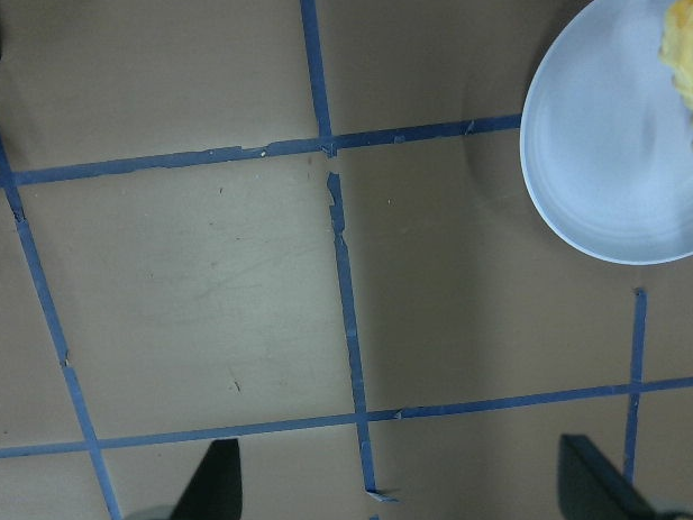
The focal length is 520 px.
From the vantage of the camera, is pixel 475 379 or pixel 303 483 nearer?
pixel 475 379

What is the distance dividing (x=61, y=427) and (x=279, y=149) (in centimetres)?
32.0

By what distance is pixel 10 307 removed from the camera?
42.8 centimetres

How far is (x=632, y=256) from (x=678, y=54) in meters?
0.15

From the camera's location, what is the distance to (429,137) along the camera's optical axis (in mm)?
383

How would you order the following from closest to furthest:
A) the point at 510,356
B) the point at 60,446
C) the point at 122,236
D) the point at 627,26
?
the point at 627,26 → the point at 122,236 → the point at 510,356 → the point at 60,446

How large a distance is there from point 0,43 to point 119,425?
31.8 cm

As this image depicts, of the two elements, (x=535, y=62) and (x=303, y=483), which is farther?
(x=303, y=483)

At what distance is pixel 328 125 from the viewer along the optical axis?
38.0 cm

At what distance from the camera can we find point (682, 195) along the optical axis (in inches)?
15.62

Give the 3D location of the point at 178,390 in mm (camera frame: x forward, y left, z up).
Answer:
(456, 147, -114)

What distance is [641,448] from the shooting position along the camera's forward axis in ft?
1.57

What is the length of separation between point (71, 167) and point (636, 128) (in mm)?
420

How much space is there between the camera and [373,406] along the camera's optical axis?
462 mm

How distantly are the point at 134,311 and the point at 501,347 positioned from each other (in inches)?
12.16

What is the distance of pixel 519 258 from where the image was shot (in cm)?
41.6

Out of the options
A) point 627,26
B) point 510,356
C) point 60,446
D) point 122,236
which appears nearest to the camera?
point 627,26

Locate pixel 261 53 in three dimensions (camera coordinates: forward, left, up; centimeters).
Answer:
(36.3, 5.9, 14.4)

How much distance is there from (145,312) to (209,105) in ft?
0.58

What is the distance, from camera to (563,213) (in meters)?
0.39

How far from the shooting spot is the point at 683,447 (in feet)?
1.57

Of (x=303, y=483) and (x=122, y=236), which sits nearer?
(x=122, y=236)

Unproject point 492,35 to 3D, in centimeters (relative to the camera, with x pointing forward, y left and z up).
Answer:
(36.0, -10.2, 15.7)
